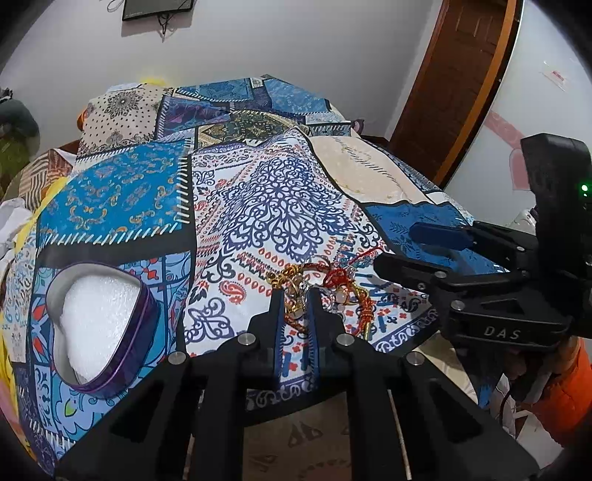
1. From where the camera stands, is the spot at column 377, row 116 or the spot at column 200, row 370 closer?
The spot at column 200, row 370
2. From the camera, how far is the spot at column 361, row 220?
20.1 centimetres
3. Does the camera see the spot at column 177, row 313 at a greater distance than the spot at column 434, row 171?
No
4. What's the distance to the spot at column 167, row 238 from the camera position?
19.5 centimetres
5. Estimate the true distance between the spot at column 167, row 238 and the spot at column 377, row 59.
200.8 centimetres
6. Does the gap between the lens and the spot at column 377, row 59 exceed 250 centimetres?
No
